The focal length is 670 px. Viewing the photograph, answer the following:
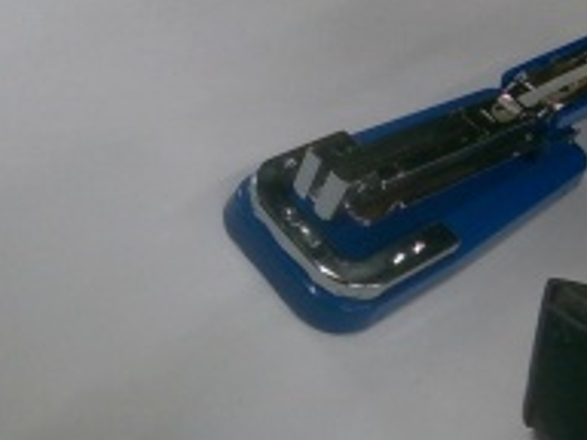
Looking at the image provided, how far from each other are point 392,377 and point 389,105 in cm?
12.1

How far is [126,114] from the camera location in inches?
8.95

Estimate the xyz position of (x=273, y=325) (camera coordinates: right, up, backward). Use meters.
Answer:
(-0.006, -0.030, -0.187)

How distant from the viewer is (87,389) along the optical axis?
0.158m

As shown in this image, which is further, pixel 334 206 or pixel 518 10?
pixel 518 10

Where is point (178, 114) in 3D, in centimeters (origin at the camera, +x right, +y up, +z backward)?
(-4.1, 3.7, -23.4)

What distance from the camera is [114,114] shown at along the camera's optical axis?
0.226m

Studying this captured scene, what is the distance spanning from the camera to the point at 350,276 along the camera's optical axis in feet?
0.609

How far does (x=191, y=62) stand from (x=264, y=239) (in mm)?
95

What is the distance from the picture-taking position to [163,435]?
15.7cm

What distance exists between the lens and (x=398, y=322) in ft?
0.657

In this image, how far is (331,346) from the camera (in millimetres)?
188

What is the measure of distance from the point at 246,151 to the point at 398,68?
0.089 metres

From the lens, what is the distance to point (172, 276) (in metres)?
0.189

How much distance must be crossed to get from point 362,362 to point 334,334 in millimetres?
11

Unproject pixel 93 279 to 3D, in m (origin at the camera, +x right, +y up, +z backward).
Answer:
(-0.056, -0.017, -0.180)

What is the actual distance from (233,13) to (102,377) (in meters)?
0.177

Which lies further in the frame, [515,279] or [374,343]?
[515,279]

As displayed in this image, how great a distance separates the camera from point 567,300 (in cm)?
8.9

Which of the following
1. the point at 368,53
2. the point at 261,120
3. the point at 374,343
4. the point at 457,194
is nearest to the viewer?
the point at 374,343

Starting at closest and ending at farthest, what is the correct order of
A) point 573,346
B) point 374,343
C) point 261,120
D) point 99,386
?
point 573,346 < point 99,386 < point 374,343 < point 261,120

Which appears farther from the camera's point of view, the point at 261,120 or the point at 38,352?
the point at 261,120

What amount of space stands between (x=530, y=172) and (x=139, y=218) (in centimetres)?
13.5
